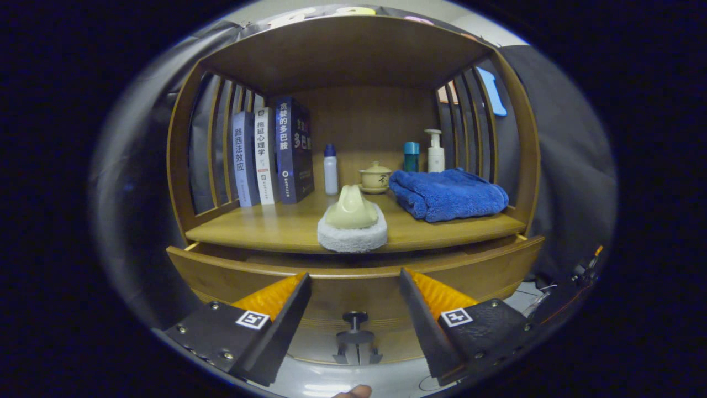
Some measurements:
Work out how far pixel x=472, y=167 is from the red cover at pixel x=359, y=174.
I can't spot any red cover.
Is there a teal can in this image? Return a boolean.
true
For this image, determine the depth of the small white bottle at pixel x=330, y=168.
About 41.0 cm.
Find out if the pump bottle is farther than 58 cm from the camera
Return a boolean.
false
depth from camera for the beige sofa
I'd need a view that shows the beige sofa, and this one doesn't.
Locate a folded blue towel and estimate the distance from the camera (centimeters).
x=447, y=193, 21.9 cm
